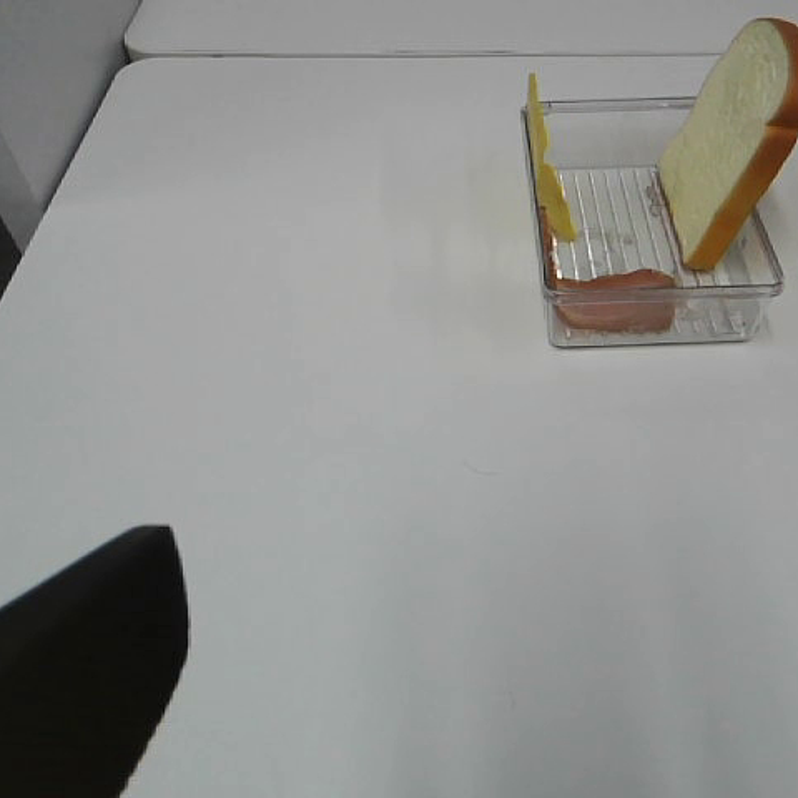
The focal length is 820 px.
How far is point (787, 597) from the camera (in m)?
0.379
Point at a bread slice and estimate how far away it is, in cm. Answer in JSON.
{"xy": [755, 103], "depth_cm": 46.5}
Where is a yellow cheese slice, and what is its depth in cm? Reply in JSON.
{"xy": [547, 187], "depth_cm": 52.2}
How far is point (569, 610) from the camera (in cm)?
37.2
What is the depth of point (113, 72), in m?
0.671
